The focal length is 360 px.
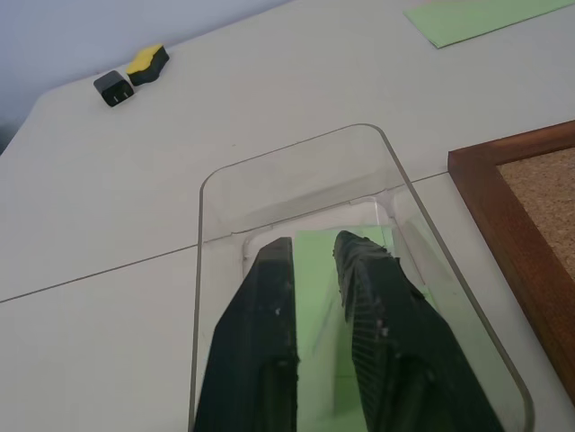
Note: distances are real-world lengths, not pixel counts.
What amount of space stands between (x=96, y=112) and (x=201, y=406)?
21.02 inches

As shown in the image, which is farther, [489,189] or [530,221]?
[489,189]

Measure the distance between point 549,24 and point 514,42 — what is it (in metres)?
0.038

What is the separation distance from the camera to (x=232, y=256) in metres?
0.244

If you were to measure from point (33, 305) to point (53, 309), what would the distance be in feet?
0.079

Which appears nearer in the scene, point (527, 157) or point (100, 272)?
point (527, 157)

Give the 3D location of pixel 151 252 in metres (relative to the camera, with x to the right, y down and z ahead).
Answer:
(-0.107, 0.026, 0.281)

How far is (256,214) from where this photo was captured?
27.0cm

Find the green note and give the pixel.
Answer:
[314, 269]

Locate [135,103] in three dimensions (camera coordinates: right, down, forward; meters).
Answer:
(-0.204, -0.155, 0.474)

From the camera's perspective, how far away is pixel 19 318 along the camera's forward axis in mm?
283

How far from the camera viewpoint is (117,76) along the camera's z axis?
0.491 m

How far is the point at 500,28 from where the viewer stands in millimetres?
350

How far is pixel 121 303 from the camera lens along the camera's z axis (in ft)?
0.861

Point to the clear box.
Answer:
(296, 148)

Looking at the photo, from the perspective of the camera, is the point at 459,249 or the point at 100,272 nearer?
the point at 459,249

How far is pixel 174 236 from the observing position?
0.283m

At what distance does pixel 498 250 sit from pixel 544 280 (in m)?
0.028

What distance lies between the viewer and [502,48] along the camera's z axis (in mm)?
327
